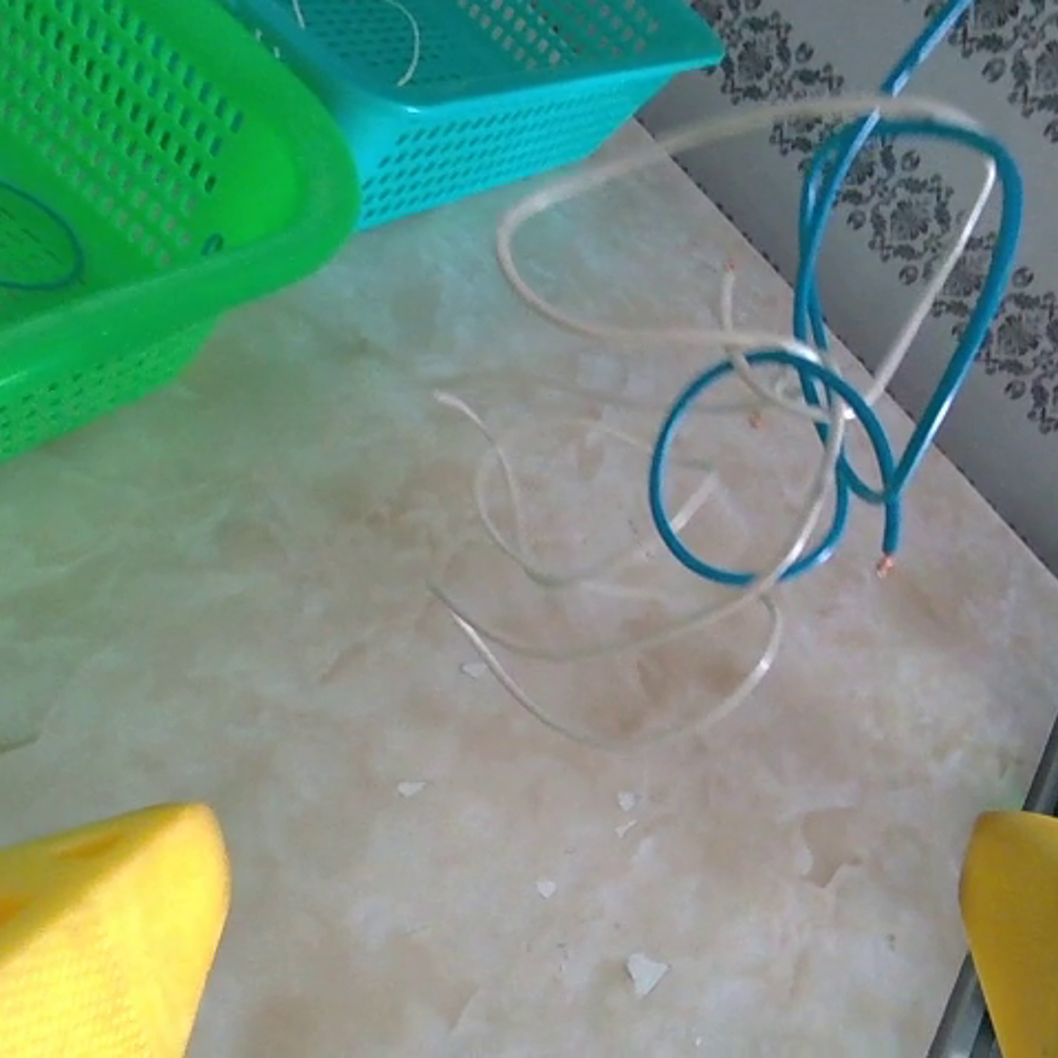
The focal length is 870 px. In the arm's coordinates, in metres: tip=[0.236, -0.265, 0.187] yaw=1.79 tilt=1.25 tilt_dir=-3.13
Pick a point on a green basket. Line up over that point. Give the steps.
Green basket: at (120, 175)
Where the gripper would land: below the image
Offset right in the image ≈ -0.119 m
Offset up in the image ≈ 0.264 m
Image right, in the arm's axes = (cos(yaw), sin(yaw)) = (cos(1.79), sin(1.79)) = (-0.217, 0.976)
Image up, in the arm's axes = (-sin(yaw), cos(yaw)) = (-0.976, -0.217)
Move = offset right × image right + offset up × image up = -0.119 × (-0.217, 0.976) + 0.264 × (-0.976, -0.217) = (-0.232, -0.173) m
Goal = tip + move = (0.236, -0.265) + (-0.232, -0.173) = (0.004, -0.438) m
Length of the move = √((-0.232)² + (-0.173)²) = 0.289 m
Lined up before the move (within 0.02 m)? 0.289 ≥ 0.02, so no
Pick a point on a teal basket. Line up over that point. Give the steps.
Teal basket: at (457, 98)
Where the gripper would land: below the image
Offset right in the image ≈ -0.025 m
Offset up in the image ≈ 0.293 m
Image right, in the arm's axes = (cos(yaw), sin(yaw)) = (cos(1.79), sin(1.79)) = (-0.217, 0.976)
Image up, in the arm's axes = (-sin(yaw), cos(yaw)) = (-0.976, -0.217)
Move = offset right × image right + offset up × image up = -0.025 × (-0.217, 0.976) + 0.293 × (-0.976, -0.217) = (-0.281, -0.088) m
Goal = tip + move = (0.236, -0.265) + (-0.281, -0.088) = (-0.045, -0.353) m
Length of the move = √((-0.281)² + (-0.088)²) = 0.294 m
Lined up before the move (within 0.02 m)? 0.294 ≥ 0.02, so no
